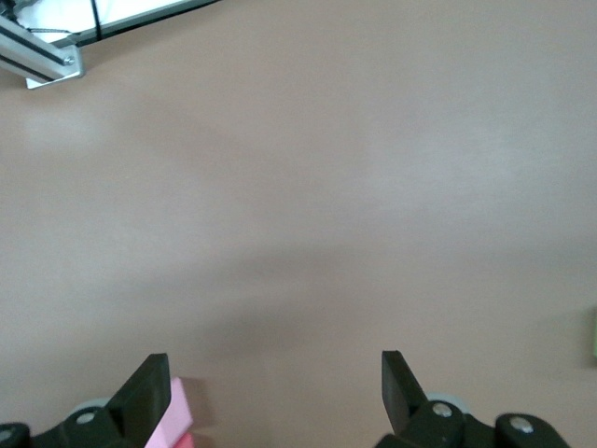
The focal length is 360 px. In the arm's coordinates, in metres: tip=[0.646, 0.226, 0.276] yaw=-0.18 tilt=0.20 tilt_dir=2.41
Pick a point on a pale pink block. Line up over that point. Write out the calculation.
Pale pink block: pixel (177, 420)
Spot straight below the gripper: (329, 271)
Error right in the picture ≈ -0.188 m
Error up in the picture ≈ -0.184 m
Picture right, in the arm's axes = (cos(yaw), sin(yaw)) = (cos(-0.18), sin(-0.18)) = (0.984, -0.179)
Picture up, in the arm's axes = (-sin(yaw), cos(yaw)) = (0.179, 0.984)
Move = error right * picture right + error up * picture up = -0.188 * (0.984, -0.179) + (-0.184) * (0.179, 0.984) = (-0.218, -0.147) m
Target = tip + move = (0.646, 0.226) + (-0.218, -0.147) = (0.428, 0.079) m
Distance to move = sqrt((-0.218)^2 + (-0.147)^2) = 0.263 m
Lined up before the move (within 0.02 m)? 0.263 >= 0.02, so no
